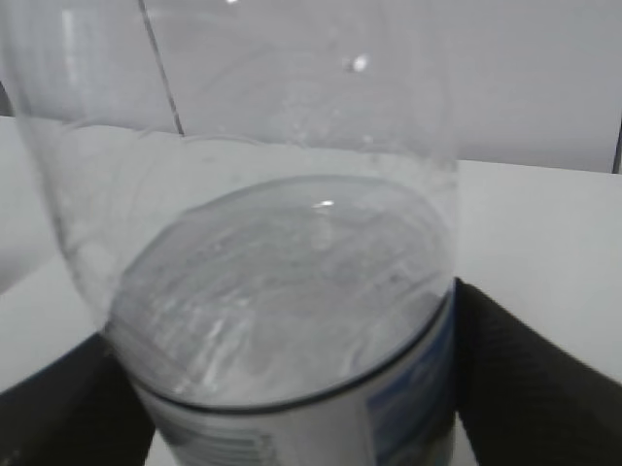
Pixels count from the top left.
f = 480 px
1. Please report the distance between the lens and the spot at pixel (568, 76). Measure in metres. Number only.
0.321
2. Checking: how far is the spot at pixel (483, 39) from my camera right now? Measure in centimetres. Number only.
33.7
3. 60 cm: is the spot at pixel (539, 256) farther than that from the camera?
no
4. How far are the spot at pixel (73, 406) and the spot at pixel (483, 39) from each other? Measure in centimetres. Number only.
34.3
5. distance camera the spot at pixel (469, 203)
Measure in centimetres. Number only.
30.9
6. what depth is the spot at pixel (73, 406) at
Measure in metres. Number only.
0.071
